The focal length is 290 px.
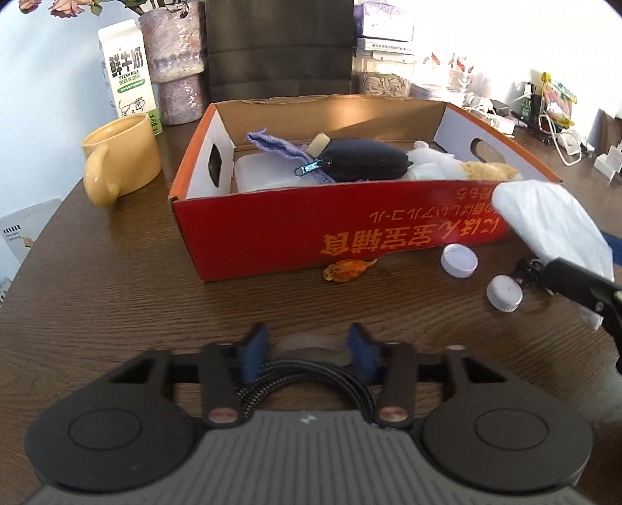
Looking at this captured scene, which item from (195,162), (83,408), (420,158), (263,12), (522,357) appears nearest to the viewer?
(83,408)

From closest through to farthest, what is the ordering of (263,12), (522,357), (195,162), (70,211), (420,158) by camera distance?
(522,357)
(195,162)
(420,158)
(70,211)
(263,12)

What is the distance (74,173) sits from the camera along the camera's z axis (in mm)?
576

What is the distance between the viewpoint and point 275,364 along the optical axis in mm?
143

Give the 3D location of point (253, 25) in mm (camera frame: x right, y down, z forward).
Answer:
(-95, -397, 369)

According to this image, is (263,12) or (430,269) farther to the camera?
(263,12)

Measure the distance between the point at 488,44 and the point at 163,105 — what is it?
0.775m

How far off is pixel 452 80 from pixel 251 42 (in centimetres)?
45.0

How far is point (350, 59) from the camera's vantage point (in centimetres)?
42.0

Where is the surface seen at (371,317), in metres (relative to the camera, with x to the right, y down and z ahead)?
(0.040, 0.037, 0.180)

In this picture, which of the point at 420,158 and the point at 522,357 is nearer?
the point at 522,357

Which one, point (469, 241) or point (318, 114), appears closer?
point (469, 241)

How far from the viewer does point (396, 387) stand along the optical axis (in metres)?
0.071

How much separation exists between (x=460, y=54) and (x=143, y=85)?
0.656m

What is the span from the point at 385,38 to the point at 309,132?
0.837ft

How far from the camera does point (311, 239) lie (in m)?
0.184

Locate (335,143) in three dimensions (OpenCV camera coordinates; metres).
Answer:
(0.022, -0.094, 0.222)

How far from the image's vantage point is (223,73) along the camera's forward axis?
0.420 m

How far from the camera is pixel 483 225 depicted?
0.677 ft

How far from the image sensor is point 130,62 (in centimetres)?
32.6

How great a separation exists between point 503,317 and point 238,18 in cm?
55.3

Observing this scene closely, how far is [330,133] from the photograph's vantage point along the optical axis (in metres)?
0.360

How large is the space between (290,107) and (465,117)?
0.233 m
